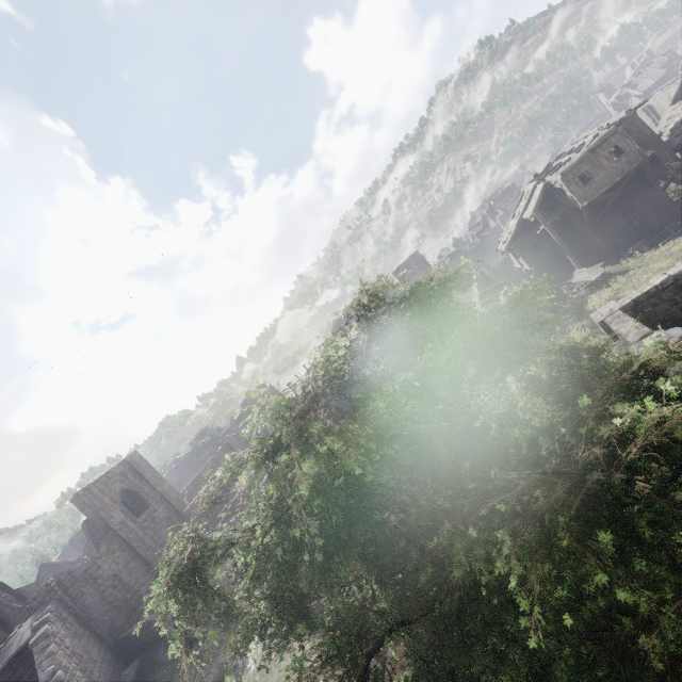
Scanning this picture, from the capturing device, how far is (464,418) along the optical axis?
4180 mm

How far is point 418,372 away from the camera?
16.5ft

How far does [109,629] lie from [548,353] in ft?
107

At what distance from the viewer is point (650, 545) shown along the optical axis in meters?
3.09

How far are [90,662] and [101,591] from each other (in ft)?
18.0

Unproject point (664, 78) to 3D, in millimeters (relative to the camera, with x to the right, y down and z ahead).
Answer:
(68110, -55318, 71812)

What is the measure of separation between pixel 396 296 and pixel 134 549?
3301 centimetres

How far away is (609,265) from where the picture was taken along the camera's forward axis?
2783 centimetres

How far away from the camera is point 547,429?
11.1ft

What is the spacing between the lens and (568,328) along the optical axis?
74.5 ft

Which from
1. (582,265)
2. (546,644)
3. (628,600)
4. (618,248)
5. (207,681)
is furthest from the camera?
(582,265)

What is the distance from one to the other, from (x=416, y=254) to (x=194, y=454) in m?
53.8

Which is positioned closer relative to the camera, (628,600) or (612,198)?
(628,600)

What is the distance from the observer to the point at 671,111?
30.8 m

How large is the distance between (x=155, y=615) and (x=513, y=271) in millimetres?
49298

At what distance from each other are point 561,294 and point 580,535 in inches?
1328

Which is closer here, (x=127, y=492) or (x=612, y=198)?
(x=612, y=198)

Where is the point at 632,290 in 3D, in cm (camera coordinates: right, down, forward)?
(1903, -331, 2227)

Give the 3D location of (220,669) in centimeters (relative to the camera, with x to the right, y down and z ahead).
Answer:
(-618, 1680, 1742)

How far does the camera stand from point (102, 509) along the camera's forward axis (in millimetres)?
27578

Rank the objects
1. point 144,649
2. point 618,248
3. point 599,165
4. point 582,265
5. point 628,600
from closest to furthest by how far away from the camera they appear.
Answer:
point 628,600 → point 144,649 → point 599,165 → point 618,248 → point 582,265

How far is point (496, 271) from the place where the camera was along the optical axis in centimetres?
4550
